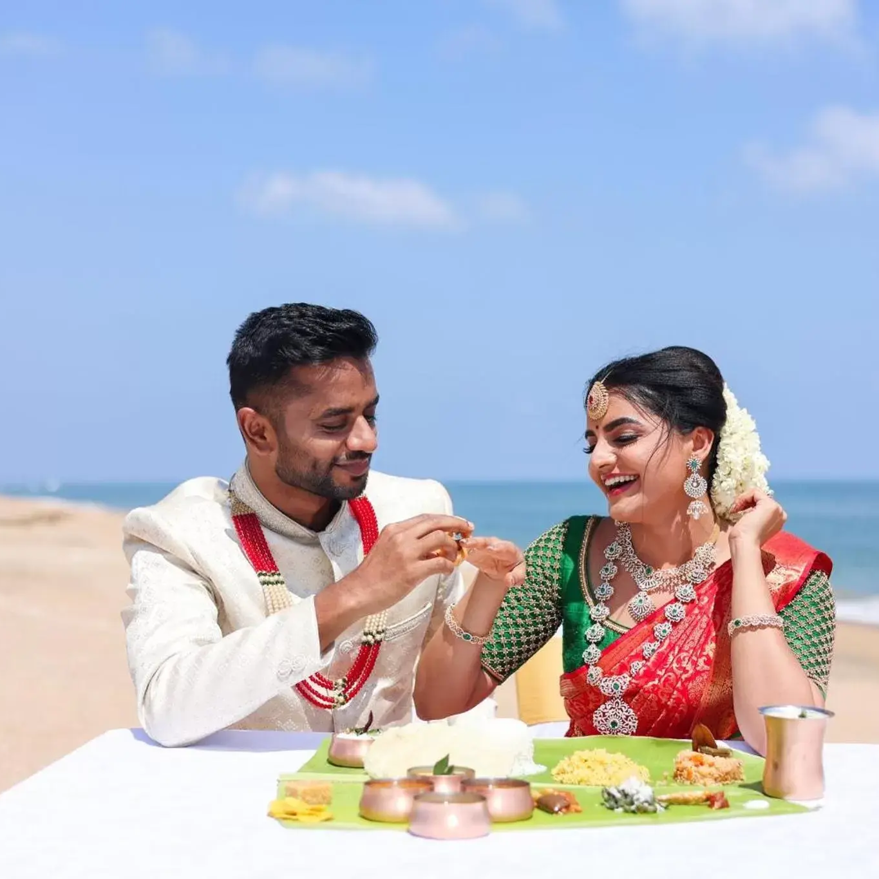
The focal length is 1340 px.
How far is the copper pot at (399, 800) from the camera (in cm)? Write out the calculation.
Endpoints: (362, 788), (431, 788)
Real size ~ 14.8 cm
Size in pixels = 431 - 362 = 69 px
Distance = focal length * real size / size in pixels = 1340 * 14.8 / 69 = 287.4 cm
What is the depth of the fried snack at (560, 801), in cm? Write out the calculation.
Endpoints: (534, 802), (578, 802)
Real size ~ 9.8 cm
Size in pixels = 578 - 534 = 44 px
Distance = focal length * real size / size in pixels = 1340 * 9.8 / 44 = 298.5 cm
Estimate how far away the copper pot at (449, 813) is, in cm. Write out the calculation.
Endpoints: (409, 816), (489, 816)
Real size ~ 16.4 cm
Size in pixels = 489 - 409 = 80 px
Distance = focal length * real size / size in pixels = 1340 * 16.4 / 80 = 274.7 cm
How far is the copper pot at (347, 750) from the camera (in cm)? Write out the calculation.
Endpoints: (327, 750), (368, 750)
Real size ~ 10.4 cm
Size in pixels = 368 - 327 = 41 px
Distance = focal length * real size / size in pixels = 1340 * 10.4 / 41 = 339.9 cm
